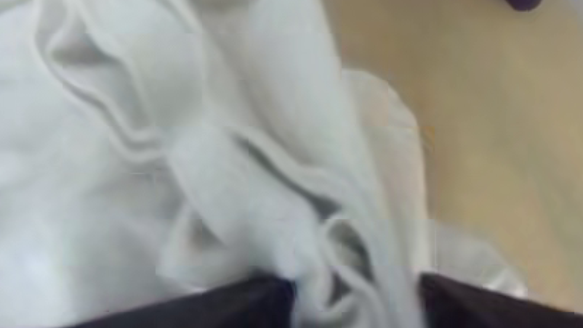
What's the z-distance of the t-shirt located at (25, 203) from the camera? A rough figure will do.

~150 millimeters

Checking: how far is point (282, 71) from my camera right now? A rough figure will do.

~131 millimeters

Which one is deeper in the image, point (291, 230) or point (493, 121)?

point (493, 121)

distance from camera to point (355, 190)? A rough figure will do.

~123 millimeters

how far away is point (157, 205) from the camera in this shot
A rough figure will do.

~145 millimeters

